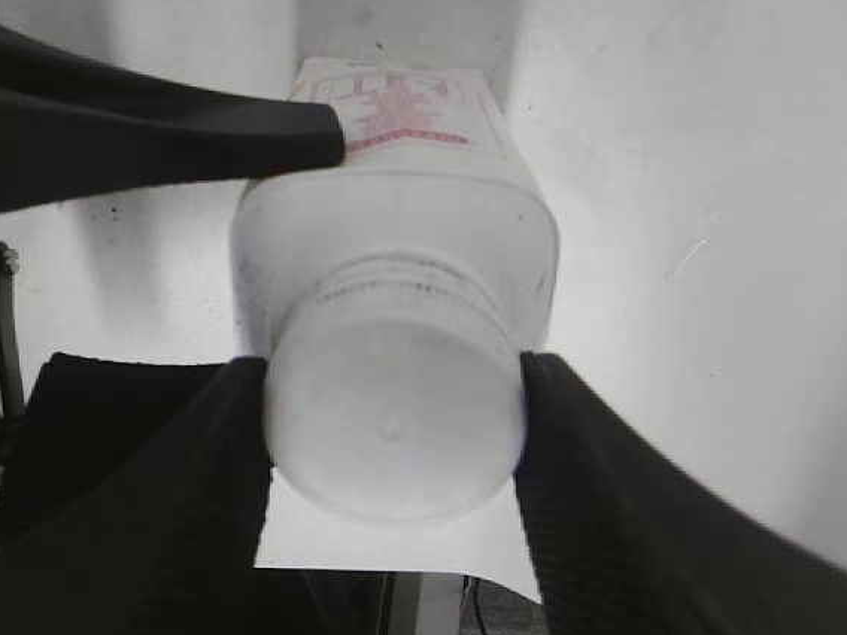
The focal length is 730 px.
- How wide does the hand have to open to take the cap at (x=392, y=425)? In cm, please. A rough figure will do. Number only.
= 4
